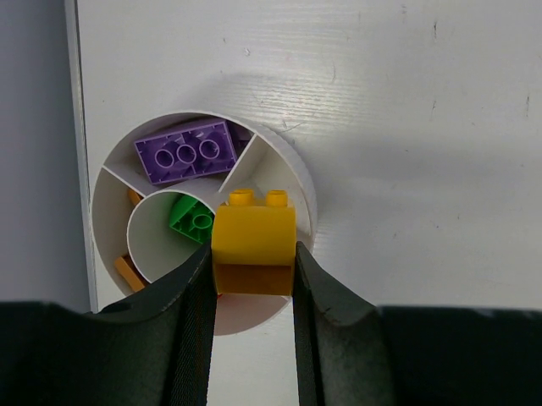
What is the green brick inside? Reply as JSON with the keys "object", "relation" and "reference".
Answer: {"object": "green brick", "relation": "in", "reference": "round center compartment of the white container"}
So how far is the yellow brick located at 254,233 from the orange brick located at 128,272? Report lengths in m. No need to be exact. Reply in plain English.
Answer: Roughly 0.14m in a straight line.
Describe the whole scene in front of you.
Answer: A round white container with several compartments sits on a pale, scuffed surface. Purple, green and orange toy bricks are inside it. My black gripper fingers hold a yellow-orange brick above the container.
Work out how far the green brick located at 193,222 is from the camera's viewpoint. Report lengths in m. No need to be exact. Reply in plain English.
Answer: Somewhere near 0.22m.
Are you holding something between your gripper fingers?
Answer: Yes, there is a yellow-orange brick between my gripper fingers.
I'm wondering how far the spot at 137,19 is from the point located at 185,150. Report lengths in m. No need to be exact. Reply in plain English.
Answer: approx 0.15m
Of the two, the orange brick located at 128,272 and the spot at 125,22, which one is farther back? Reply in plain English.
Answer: I think the spot at 125,22.
